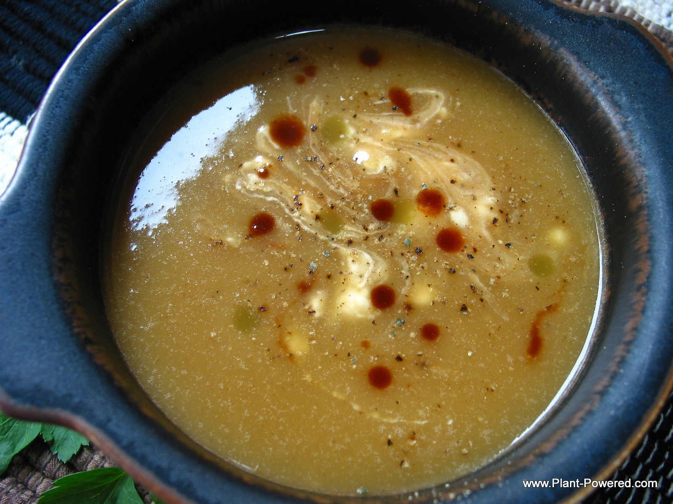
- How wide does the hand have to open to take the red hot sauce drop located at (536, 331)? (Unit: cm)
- It's about 0.3 centimeters across.
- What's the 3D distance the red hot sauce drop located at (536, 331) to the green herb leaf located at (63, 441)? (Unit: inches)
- 4.8 inches or so.
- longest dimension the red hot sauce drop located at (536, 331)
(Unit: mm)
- 14 millimeters end to end.
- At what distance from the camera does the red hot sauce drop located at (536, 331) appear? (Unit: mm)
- The camera is 213 millimeters from the red hot sauce drop located at (536, 331).
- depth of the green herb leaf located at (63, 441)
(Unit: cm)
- 21.7 centimeters, roughly.
